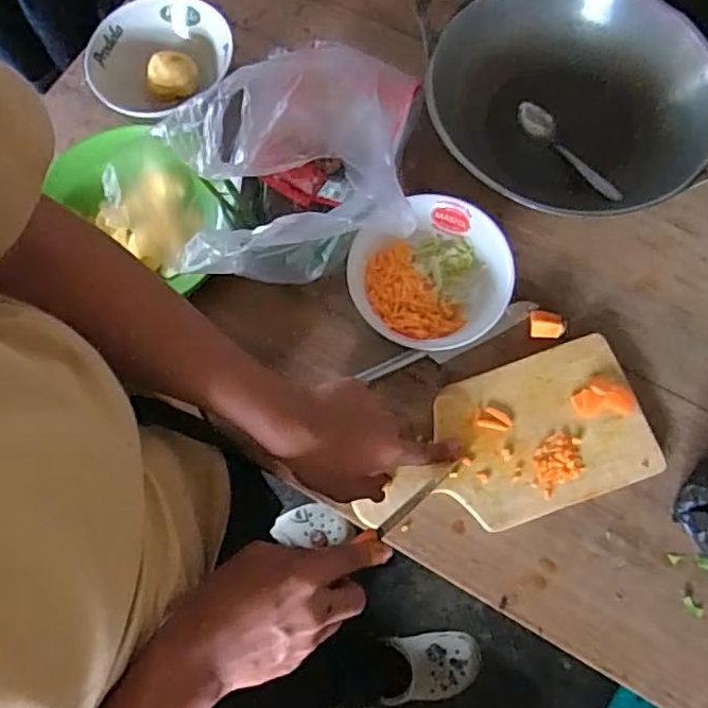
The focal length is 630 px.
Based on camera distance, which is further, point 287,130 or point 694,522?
point 694,522

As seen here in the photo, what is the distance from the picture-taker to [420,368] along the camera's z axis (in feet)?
2.082

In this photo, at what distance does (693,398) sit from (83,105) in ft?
2.450

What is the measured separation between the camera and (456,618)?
125.3cm

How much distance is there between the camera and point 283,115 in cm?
50.2

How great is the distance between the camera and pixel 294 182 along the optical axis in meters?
0.667

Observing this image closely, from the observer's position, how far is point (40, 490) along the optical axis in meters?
0.265

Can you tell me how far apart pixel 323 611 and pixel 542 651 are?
0.917 m

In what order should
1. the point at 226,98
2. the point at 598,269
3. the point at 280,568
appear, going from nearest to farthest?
the point at 280,568, the point at 226,98, the point at 598,269

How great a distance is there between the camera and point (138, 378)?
0.452m

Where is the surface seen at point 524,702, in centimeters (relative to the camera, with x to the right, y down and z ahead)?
(32.0, 64.7, 120.3)

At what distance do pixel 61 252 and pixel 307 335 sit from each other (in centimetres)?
28.8

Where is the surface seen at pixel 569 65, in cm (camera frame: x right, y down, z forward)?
(23.8, -31.8, 66.8)

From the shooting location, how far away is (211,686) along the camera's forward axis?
424mm

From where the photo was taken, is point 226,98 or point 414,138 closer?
point 226,98

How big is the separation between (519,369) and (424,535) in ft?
0.596

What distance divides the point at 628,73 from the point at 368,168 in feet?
1.063

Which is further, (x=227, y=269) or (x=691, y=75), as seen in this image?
(x=691, y=75)

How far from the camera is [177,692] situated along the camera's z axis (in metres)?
0.409

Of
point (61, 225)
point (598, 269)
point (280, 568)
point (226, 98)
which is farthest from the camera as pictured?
point (598, 269)

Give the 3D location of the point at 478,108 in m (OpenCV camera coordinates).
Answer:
(0.143, -0.282, 0.702)

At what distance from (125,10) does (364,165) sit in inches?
15.51

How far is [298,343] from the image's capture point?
0.651 meters
